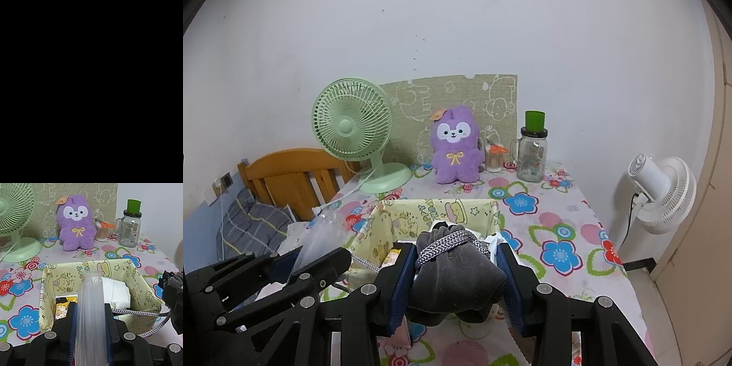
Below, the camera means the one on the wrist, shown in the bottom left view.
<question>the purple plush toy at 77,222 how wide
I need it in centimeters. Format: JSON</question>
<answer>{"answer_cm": 12.8}</answer>
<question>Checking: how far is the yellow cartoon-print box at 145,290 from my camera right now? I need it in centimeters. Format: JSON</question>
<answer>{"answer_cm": 26.5}</answer>
